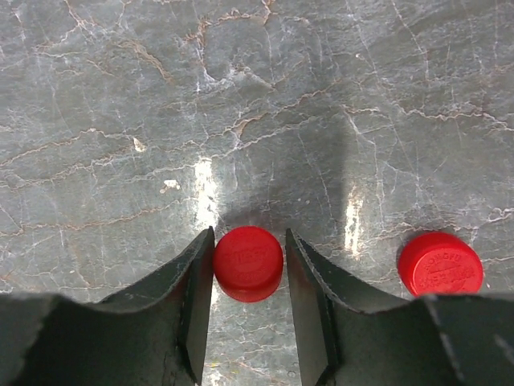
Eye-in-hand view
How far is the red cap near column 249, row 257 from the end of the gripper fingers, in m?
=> 0.013 m
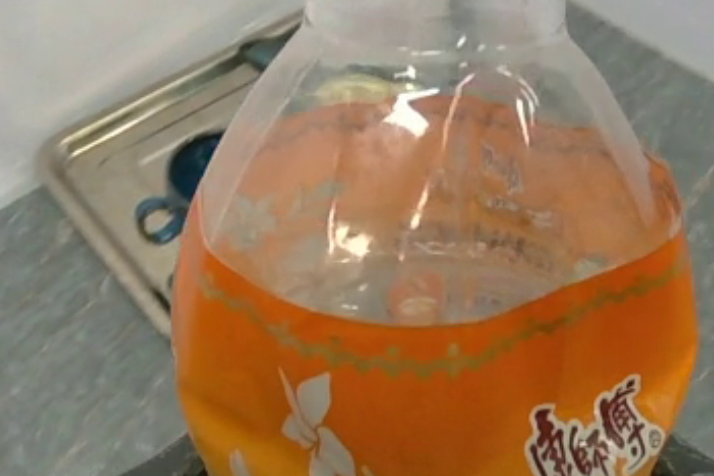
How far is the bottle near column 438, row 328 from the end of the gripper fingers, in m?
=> 0.074 m
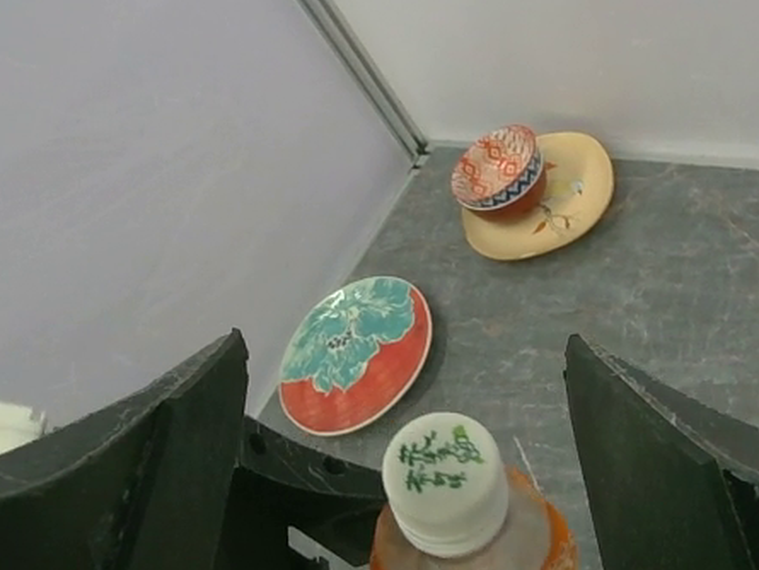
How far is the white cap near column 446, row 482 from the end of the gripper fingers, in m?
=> 0.043 m
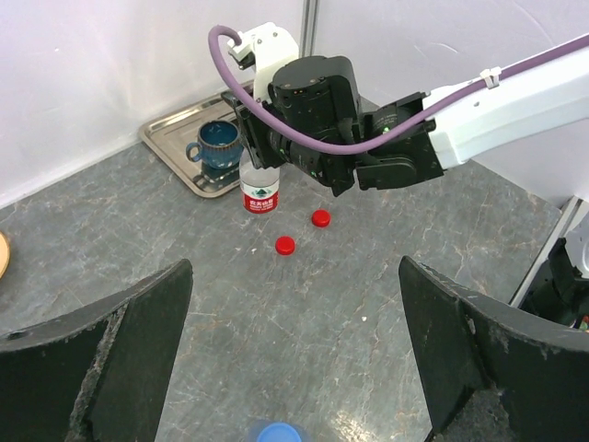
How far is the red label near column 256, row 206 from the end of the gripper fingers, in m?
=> 0.441 m
